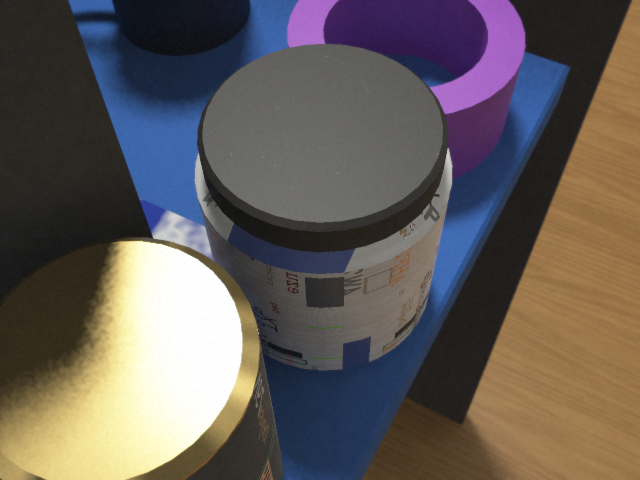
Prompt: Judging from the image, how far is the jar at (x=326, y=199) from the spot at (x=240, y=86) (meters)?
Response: About 0.057 m

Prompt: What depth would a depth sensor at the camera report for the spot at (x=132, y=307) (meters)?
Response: About 0.191 m

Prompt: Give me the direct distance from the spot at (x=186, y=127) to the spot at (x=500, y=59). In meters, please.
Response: About 0.157 m

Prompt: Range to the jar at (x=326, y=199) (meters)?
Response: About 0.224 m

